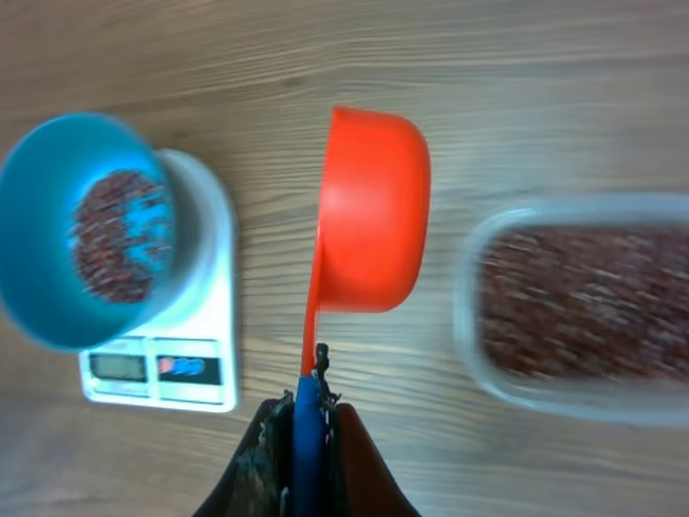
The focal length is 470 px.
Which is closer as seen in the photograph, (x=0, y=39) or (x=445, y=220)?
(x=445, y=220)

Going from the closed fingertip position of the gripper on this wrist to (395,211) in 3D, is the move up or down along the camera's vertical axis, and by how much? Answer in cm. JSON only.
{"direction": "up", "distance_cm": 4.6}

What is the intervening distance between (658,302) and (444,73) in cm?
21.1

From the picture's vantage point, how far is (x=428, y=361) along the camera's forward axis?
0.35 meters

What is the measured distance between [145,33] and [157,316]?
0.879 feet

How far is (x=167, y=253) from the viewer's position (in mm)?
295

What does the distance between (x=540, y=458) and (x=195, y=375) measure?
10.54 inches

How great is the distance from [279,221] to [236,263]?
5.0cm

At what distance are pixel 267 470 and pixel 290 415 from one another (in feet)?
0.06

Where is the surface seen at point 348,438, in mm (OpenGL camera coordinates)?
(1, -29, -75)

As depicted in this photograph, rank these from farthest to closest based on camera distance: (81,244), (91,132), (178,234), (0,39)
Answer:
(0,39)
(81,244)
(91,132)
(178,234)

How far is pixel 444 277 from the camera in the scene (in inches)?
13.74

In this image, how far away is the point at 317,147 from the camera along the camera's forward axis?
1.243ft

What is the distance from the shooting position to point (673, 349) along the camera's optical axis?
0.896 ft

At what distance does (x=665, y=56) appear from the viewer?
31.6cm

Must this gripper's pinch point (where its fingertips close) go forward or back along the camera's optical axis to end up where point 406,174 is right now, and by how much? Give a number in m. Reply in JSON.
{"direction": "forward", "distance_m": 0.023}

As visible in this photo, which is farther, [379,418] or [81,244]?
[81,244]

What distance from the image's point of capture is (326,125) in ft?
1.24

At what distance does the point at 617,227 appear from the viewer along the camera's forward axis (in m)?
0.28

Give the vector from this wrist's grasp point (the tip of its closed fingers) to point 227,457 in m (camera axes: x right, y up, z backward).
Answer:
(-0.095, -0.135, -0.298)

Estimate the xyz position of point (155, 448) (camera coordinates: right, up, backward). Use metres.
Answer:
(-0.171, -0.172, -0.412)

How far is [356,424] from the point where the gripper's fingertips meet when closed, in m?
0.02

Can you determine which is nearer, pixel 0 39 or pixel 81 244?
pixel 81 244

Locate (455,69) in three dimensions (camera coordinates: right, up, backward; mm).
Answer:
(83, 142, -352)

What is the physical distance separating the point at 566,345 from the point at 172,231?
25.3 centimetres

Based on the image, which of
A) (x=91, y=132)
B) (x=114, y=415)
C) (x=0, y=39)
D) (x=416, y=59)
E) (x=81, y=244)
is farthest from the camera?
(x=0, y=39)

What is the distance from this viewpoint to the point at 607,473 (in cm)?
31.7
